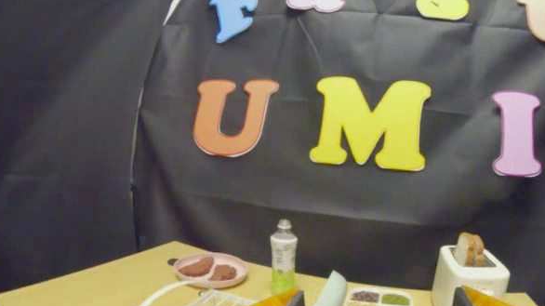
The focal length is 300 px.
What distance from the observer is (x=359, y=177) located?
2.737ft

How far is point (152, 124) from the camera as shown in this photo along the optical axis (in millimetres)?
1111

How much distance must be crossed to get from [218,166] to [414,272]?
0.729 m

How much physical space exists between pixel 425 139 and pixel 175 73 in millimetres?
947

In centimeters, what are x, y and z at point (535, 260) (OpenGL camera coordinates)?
(76.9, -38.2, -59.0)

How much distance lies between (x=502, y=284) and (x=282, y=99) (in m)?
0.828

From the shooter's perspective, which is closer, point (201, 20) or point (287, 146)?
point (287, 146)

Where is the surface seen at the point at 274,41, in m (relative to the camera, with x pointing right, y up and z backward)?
(-0.021, 0.435, -0.975)

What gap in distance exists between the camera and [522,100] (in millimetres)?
662

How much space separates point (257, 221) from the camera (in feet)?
3.071

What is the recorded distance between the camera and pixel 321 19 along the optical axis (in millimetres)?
922

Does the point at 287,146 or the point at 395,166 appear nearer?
the point at 395,166

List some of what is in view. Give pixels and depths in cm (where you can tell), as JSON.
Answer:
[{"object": "white toaster", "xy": [468, 282]}, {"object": "green bottle", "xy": [283, 257], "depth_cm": 63.6}, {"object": "pink plate", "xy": [210, 269], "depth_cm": 75.9}]

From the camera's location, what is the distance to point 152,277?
68.7 cm

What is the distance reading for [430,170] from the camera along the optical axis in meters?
0.759

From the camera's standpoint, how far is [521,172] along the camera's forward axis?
0.647 meters

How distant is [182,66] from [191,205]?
0.584 meters
